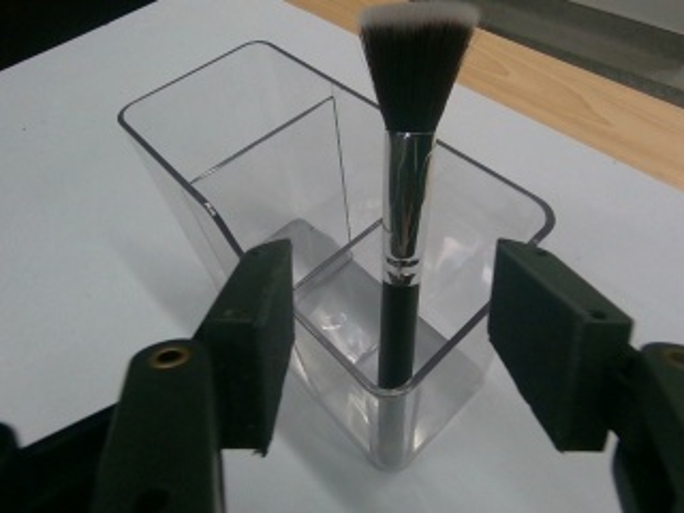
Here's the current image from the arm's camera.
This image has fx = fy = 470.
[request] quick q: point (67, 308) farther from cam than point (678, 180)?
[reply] No
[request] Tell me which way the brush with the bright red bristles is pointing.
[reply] The bristles are actually dark with pale tips, and they point upward.
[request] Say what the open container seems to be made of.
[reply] Clear plastic
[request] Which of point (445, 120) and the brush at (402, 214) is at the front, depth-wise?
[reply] The brush at (402, 214)
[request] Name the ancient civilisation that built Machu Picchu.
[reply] The Inca
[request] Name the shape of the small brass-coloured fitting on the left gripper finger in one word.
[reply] Round
